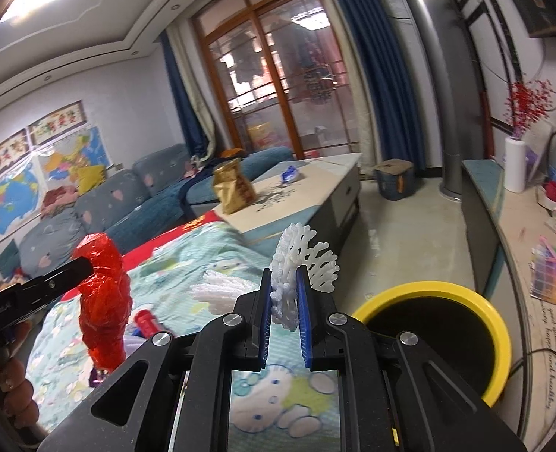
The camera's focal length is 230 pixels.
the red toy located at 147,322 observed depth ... 288 millimetres.
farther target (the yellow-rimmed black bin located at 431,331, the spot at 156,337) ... The yellow-rimmed black bin located at 431,331.
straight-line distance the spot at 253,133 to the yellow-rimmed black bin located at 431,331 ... 2809 millimetres.
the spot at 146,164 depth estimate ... 2576 millimetres.
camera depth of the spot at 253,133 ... 2714 millimetres.
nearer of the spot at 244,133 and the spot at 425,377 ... The spot at 425,377.
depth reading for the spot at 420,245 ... 1106 millimetres.
